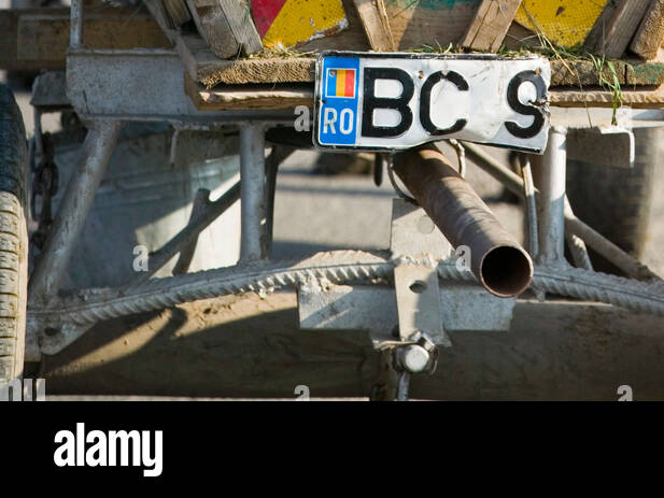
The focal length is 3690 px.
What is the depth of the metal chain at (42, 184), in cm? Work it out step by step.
Opposite edges: (40, 114), (38, 256)
True size ≈ 28.5 cm
Size in pixels = √((40 - 38)² + (256 - 114)²) = 142 px
Depth = focal length × true size / size in pixels = 3690 × 28.5 / 142 = 740.6 cm
